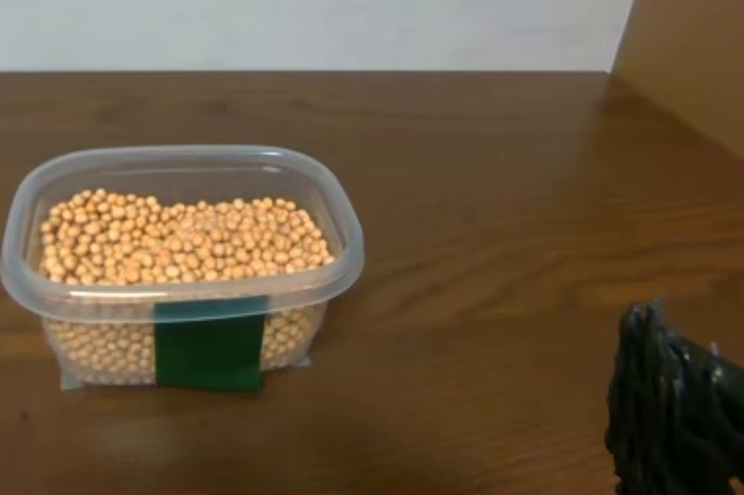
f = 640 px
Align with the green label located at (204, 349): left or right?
It's left for the green label located at (204, 349).
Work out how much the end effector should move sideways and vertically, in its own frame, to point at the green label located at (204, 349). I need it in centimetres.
You'd move 3.5 centimeters to the left and 11.6 centimeters down.
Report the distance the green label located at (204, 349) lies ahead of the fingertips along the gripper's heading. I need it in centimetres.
The green label located at (204, 349): 14.2 centimeters.
